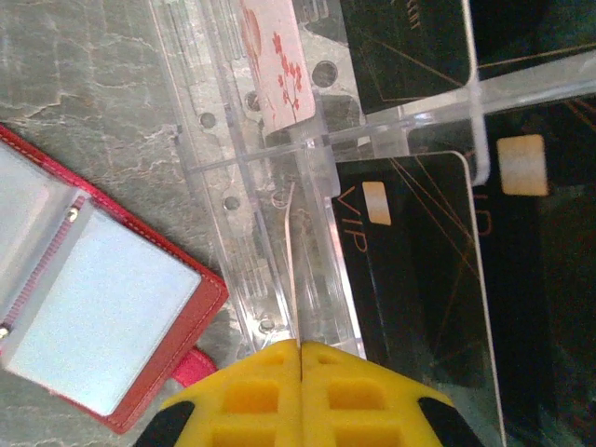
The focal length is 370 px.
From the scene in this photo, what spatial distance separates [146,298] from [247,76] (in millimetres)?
111

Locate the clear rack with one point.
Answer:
[280,158]

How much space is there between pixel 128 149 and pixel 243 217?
0.058 meters

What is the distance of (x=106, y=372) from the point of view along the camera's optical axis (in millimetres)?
181

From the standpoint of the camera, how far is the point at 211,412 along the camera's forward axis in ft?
0.201

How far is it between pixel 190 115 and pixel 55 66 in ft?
0.195

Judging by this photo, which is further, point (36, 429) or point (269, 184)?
point (36, 429)

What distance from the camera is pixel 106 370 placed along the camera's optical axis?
0.181 metres

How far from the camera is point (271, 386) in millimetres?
71

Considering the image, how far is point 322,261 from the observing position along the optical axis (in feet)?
0.545

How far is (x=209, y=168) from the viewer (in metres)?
0.160

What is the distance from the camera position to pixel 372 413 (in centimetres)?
6.0

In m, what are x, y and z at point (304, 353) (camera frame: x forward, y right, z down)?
(0.082, 0.001, 0.030)

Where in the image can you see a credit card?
(410, 270)

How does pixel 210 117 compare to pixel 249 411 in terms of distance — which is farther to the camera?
pixel 210 117

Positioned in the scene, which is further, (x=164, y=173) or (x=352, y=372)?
(x=164, y=173)

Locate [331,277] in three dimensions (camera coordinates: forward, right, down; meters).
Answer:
(0.168, 0.013, 0.026)

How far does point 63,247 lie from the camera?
0.167 metres

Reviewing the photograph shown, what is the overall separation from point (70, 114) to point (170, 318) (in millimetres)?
102
